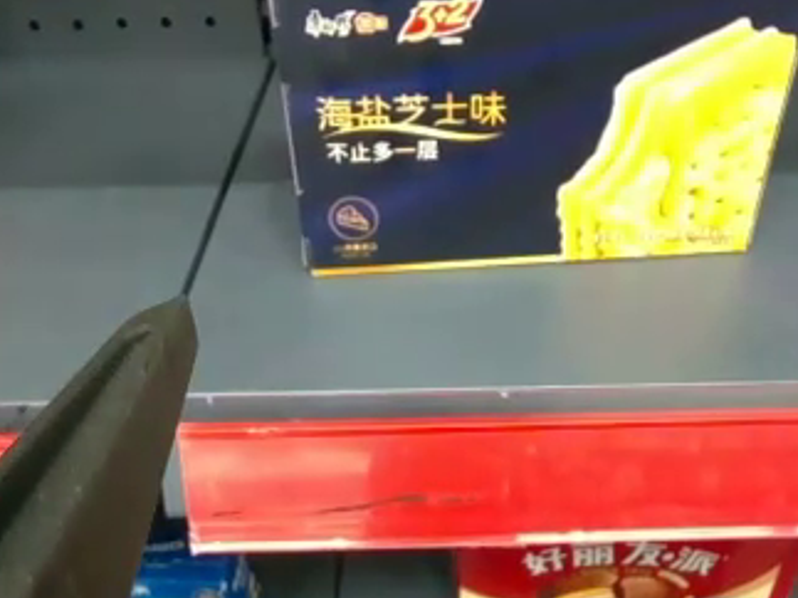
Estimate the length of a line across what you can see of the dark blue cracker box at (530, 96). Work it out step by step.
Actual size ≈ 15.6 cm
Edges: (285, 107), (789, 85)
Size in pixels = √((789 - 285)² + (107 - 85)²) = 504 px
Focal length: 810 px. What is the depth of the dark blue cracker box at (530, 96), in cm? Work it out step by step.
Depth = focal length × actual size / size in pixels = 810 × 15.6 / 504 = 25.1 cm
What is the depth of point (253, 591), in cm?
56.6
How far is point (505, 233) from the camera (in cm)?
27.7
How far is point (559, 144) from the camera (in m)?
0.26
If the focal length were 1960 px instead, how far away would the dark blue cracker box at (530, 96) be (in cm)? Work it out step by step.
Depth = focal length × actual size / size in pixels = 1960 × 15.6 / 504 = 60.7 cm
